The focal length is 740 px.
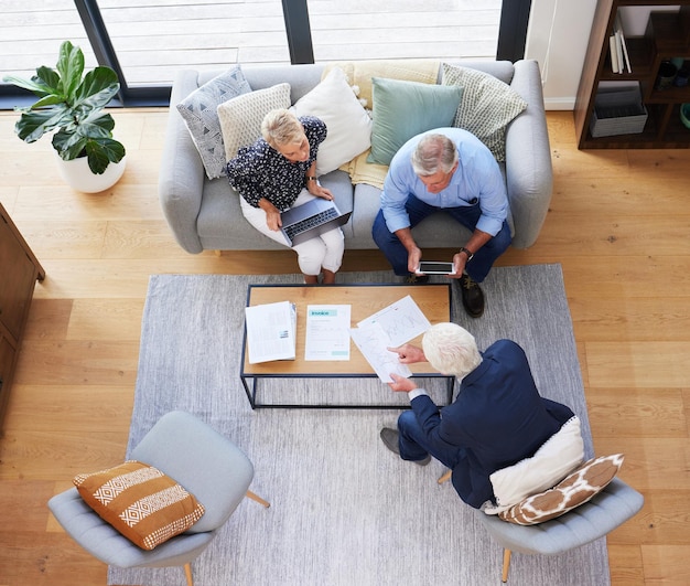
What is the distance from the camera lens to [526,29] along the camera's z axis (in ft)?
12.4

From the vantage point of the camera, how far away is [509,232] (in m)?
3.23

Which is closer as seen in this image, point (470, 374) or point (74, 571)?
point (470, 374)

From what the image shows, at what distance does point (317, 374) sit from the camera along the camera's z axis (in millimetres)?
2902

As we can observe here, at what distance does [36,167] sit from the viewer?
406cm

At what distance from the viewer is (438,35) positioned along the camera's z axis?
418cm

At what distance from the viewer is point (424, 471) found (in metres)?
3.07

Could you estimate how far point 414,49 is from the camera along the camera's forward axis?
13.8ft

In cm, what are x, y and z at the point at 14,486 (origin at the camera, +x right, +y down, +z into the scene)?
(-143, 84, 319)

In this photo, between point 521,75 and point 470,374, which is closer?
point 470,374

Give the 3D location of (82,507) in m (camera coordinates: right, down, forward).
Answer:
(-0.84, 0.68, 2.34)

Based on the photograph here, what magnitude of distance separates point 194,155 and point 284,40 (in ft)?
4.13

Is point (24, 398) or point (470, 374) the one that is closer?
point (470, 374)

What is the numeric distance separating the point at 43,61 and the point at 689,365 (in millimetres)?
3884

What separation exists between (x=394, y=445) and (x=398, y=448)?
0.02 meters

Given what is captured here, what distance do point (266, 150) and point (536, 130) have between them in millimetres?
1183

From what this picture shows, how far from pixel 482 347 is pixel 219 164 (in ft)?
4.81

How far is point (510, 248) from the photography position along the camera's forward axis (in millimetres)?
3602

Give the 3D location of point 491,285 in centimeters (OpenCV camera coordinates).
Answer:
(70, -4, 351)

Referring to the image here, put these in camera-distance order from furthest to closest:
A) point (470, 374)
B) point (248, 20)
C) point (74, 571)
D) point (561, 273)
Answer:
point (248, 20), point (561, 273), point (74, 571), point (470, 374)

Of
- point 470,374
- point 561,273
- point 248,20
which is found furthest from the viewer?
point 248,20

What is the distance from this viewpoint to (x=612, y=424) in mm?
3145

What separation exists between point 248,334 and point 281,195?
64 centimetres
